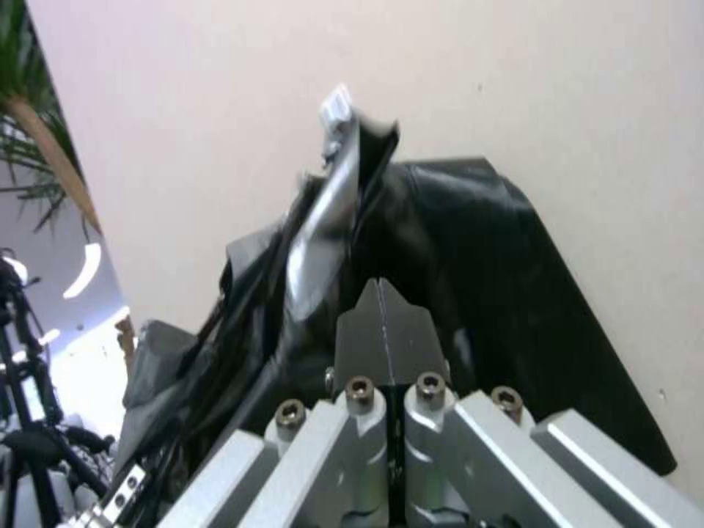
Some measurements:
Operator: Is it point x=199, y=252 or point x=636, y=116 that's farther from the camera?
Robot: Point x=199, y=252.
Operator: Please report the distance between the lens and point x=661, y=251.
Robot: Approx. 13.9 inches.
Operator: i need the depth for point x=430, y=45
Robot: Approx. 16.8 inches.
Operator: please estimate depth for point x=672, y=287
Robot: Approx. 13.8 inches.
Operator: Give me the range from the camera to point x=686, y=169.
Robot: Approx. 13.4 inches.
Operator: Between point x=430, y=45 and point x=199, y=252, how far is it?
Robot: Approx. 18.2 inches.
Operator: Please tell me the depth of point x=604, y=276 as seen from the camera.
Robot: Approx. 14.7 inches.
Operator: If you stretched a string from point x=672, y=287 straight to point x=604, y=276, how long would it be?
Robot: Approx. 2.2 inches.
